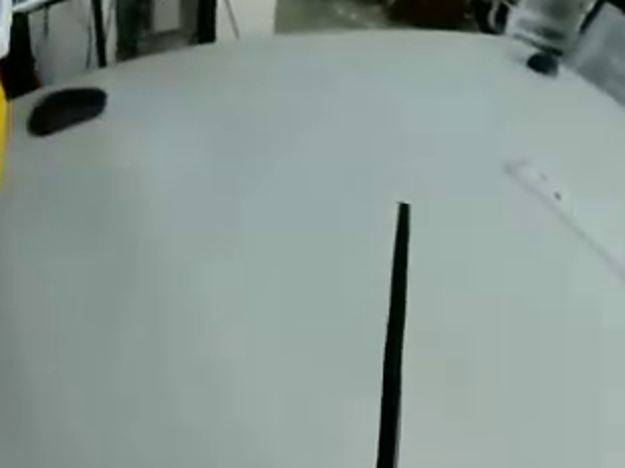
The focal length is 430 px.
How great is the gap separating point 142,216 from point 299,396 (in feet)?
0.641

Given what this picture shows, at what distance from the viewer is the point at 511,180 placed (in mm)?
427

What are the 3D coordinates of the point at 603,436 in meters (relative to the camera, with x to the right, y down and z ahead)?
(0.197, 0.135, 0.218)

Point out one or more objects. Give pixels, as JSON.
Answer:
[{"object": "cable", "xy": [394, 331]}]

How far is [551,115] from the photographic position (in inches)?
23.50

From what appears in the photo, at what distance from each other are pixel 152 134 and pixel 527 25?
111.26 inches

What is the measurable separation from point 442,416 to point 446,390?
0.75 inches

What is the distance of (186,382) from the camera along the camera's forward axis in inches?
9.18

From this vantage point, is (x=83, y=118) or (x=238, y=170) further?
(x=83, y=118)

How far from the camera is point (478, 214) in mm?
375

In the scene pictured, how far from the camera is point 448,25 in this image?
3337 mm

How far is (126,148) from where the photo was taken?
40.0cm

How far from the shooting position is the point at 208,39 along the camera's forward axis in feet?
2.409

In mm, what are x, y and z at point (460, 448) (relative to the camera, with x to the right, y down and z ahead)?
(84, 123, 214)

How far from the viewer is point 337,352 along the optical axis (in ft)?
0.845

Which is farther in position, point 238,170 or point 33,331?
point 238,170

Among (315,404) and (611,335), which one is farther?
(611,335)

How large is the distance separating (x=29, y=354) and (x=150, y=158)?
21.9cm
